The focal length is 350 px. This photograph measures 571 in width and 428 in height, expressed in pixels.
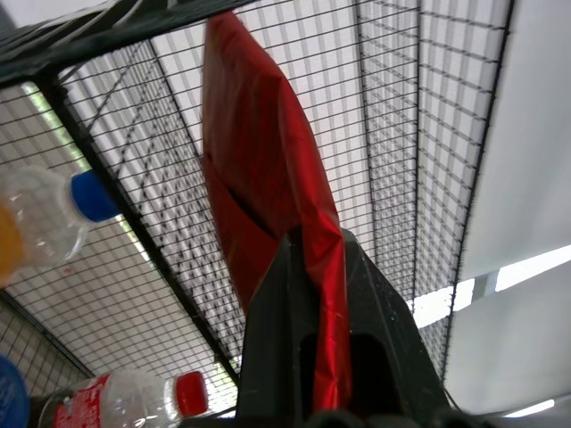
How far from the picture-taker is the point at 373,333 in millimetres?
63

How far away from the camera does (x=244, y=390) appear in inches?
2.37

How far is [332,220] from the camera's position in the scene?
73 millimetres

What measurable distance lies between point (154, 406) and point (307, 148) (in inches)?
9.22

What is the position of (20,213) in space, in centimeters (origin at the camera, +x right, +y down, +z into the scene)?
(-14.1, -0.1, 18.6)

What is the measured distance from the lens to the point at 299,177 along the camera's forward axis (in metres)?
0.076

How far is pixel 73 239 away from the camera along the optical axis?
0.673 ft

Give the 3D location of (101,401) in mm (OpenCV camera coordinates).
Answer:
(-121, 123, 228)

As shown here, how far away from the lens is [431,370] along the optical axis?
0.204 feet

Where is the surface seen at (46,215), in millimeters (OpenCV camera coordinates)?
(-130, 0, 191)

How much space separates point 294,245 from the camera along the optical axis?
0.075m

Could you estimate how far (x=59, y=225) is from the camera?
0.644ft

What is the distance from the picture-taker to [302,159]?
0.252 ft

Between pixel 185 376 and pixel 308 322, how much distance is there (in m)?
0.217

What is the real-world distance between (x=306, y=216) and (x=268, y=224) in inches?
1.82

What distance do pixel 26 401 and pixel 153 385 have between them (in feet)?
0.317

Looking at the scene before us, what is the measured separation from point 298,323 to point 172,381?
8.66 inches
